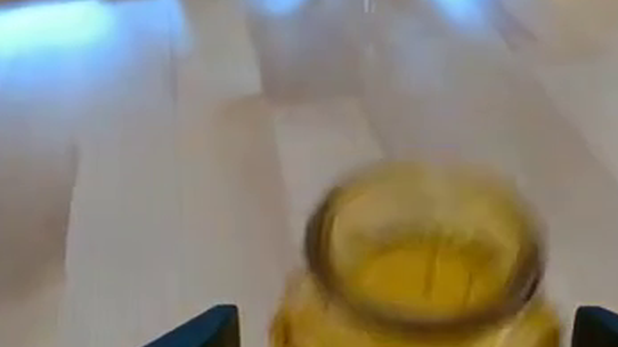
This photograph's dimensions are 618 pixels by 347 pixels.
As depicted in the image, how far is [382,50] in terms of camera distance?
0.333 m

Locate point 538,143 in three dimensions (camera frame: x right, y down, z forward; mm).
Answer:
(108, -14, 265)

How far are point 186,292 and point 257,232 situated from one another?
3.8 cm

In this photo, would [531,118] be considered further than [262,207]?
Yes

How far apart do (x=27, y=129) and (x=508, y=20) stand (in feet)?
0.901

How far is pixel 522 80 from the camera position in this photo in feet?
0.991

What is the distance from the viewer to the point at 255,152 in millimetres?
276

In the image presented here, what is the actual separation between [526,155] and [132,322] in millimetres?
182

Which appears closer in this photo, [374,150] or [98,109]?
[374,150]

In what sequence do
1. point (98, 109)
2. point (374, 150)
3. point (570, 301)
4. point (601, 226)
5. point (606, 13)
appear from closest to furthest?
point (570, 301) → point (601, 226) → point (374, 150) → point (98, 109) → point (606, 13)

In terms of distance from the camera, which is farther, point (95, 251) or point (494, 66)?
point (494, 66)

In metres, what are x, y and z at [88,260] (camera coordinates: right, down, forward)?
(-0.088, 0.035, 0.234)

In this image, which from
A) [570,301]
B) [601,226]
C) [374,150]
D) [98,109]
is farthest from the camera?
[98,109]

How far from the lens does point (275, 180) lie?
0.260 metres

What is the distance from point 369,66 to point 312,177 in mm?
92

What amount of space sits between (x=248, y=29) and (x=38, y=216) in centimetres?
16.8

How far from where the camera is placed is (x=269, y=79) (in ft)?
1.048

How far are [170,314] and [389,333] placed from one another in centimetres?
13.5

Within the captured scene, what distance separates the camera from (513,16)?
351 millimetres

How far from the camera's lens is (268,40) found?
1.147 ft

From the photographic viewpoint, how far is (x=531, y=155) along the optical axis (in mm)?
259

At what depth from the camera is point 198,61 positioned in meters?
0.338

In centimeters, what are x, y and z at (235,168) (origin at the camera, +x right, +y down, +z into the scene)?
(-3.3, -0.2, 26.8)
